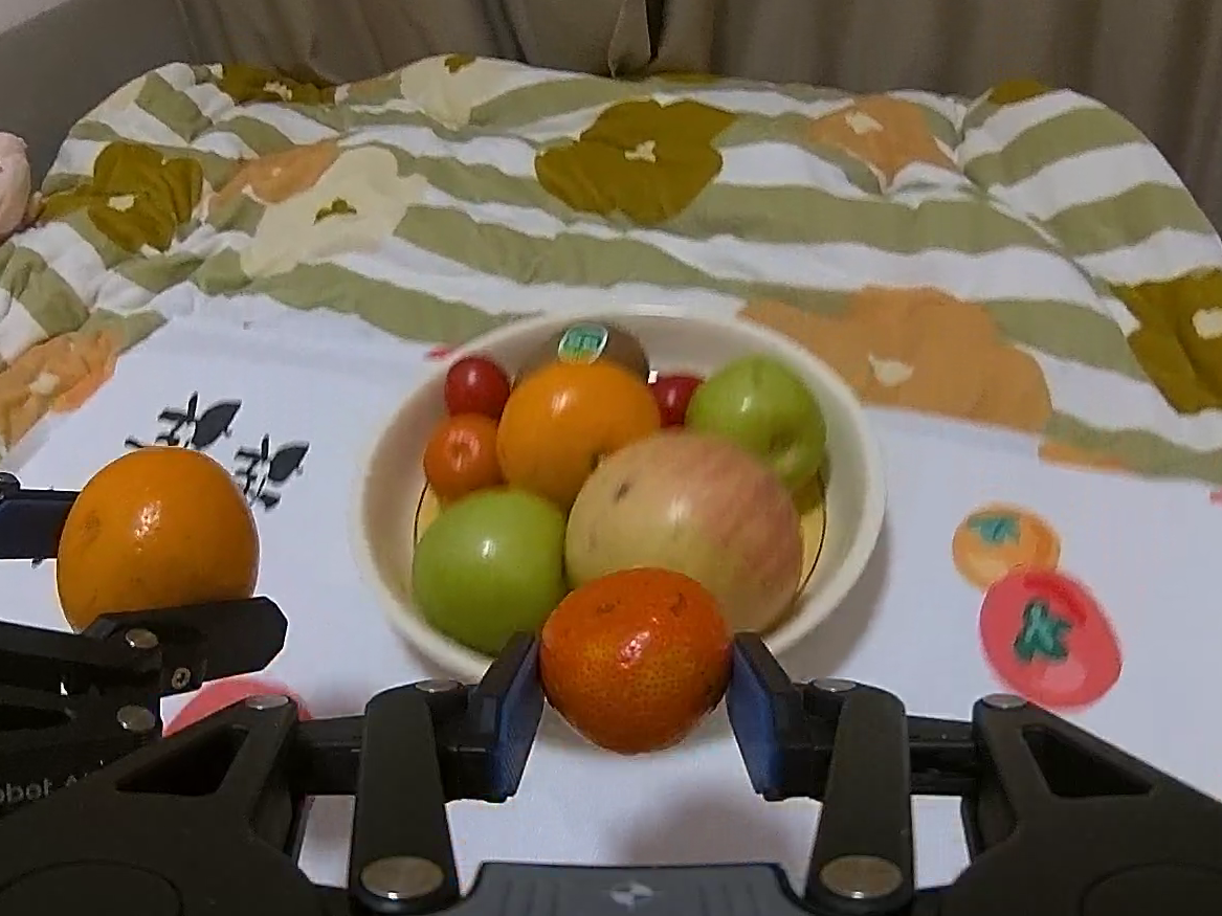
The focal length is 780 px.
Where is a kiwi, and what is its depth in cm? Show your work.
Pixel: (614, 339)
Edges: (533, 350), (644, 351)
Span in pixels = sqrt((644 - 533)**2 + (351 - 350)**2) = 111 px
Real span ~ 4.7 cm
Distance = focal length * real span / span in pixels = 780 * 4.7 / 111 = 33.0 cm
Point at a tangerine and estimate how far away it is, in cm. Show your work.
Pixel: (637, 651)
Edges: (569, 723), (704, 588)
Span in pixels = sqrt((704 - 569)**2 + (723 - 588)**2) = 191 px
Real span ~ 3.3 cm
Distance = focal length * real span / span in pixels = 780 * 3.3 / 191 = 13.5 cm
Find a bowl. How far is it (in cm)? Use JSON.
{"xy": [393, 509], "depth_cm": 29.4}
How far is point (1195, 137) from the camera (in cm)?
96.3
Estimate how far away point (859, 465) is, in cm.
27.8
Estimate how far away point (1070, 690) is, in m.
0.235
